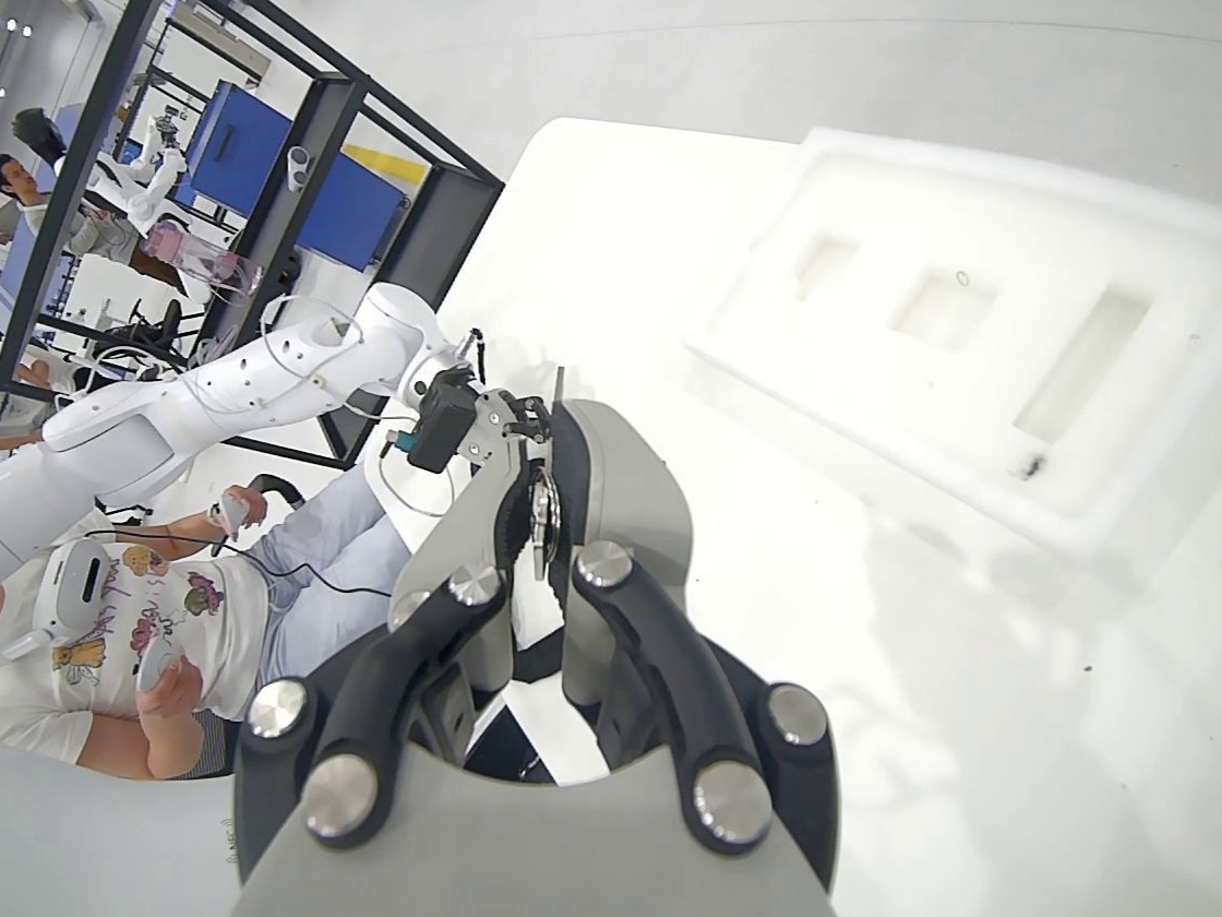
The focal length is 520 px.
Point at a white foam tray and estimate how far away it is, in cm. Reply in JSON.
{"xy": [1021, 333], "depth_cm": 30.3}
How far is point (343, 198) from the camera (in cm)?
193.6
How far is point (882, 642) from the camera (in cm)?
33.4
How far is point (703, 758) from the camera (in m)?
0.061
